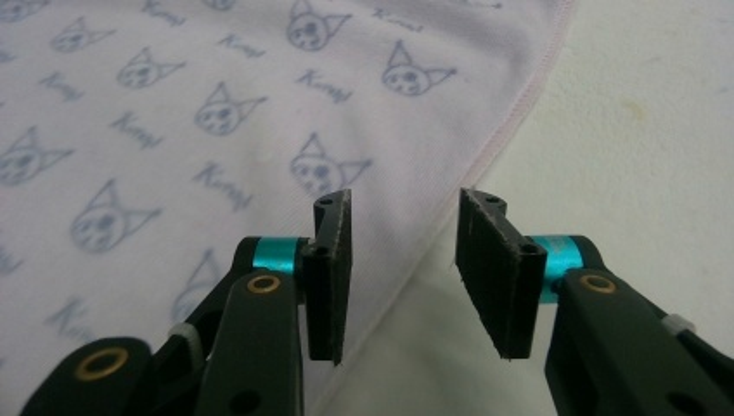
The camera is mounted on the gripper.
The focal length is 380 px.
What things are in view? A printed cloth, a pale surface and the two black jaws of a gripper are in view.
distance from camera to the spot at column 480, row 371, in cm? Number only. 10
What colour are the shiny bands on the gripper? Teal
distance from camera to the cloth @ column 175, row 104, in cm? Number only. 16
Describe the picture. A black two-jawed gripper is held over the edge of a pale pinkish cloth printed with cartoon faces and lettering, lying on an off-white surface.
